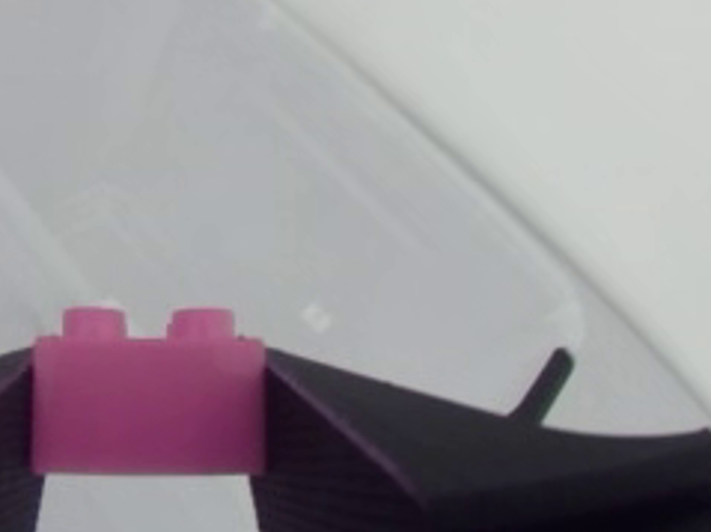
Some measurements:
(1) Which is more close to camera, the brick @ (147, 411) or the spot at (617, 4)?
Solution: The brick @ (147, 411)
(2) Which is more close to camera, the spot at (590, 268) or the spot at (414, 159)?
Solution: The spot at (414, 159)
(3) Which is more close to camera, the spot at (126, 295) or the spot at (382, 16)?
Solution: The spot at (126, 295)
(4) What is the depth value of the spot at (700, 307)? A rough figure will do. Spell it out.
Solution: Sixty centimetres
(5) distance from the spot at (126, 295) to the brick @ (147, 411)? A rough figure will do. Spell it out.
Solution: Thirty-two centimetres
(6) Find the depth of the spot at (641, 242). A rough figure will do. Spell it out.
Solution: Sixty centimetres
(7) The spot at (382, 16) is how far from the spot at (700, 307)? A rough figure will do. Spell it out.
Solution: Forty-two centimetres
